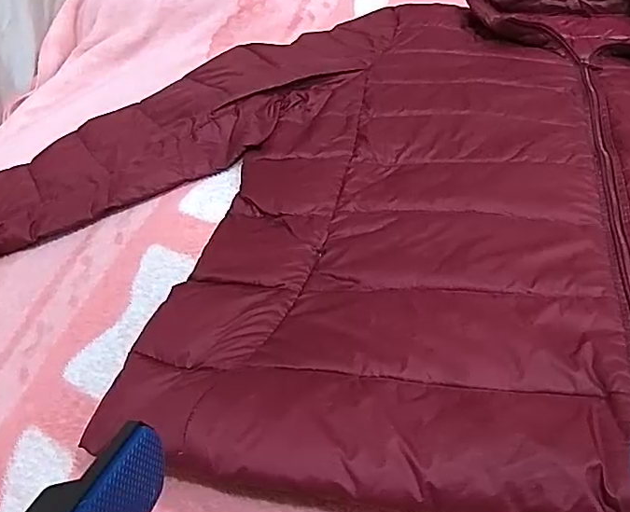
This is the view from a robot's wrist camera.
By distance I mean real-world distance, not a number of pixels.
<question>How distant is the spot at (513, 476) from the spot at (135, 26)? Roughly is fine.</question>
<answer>The distance is about 63cm.</answer>
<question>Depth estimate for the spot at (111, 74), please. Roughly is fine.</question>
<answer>About 60cm.</answer>
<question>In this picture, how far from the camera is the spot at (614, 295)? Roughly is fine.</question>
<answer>It's about 25cm away.</answer>
